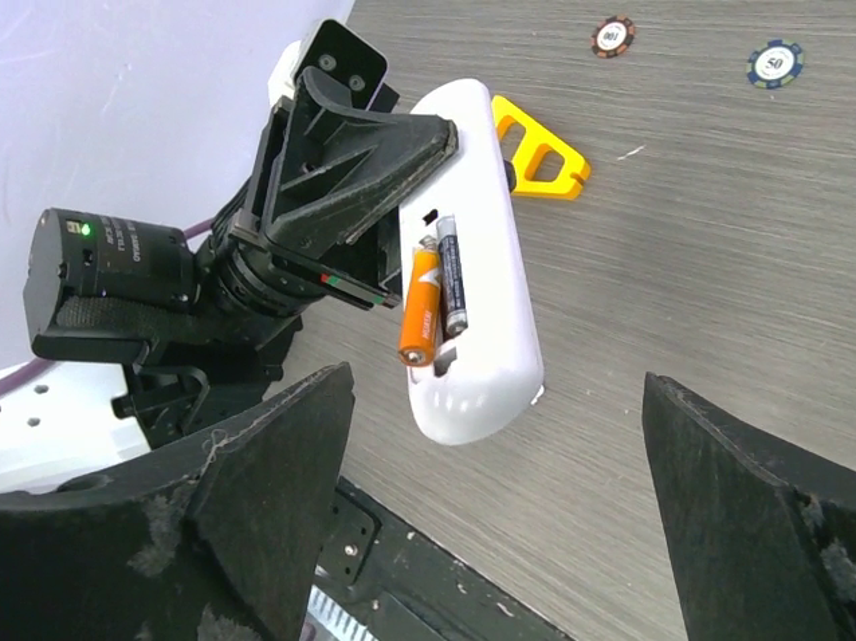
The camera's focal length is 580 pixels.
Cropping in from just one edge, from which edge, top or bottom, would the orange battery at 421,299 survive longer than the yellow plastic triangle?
top
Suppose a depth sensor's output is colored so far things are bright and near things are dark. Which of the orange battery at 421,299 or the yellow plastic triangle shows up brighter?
the yellow plastic triangle
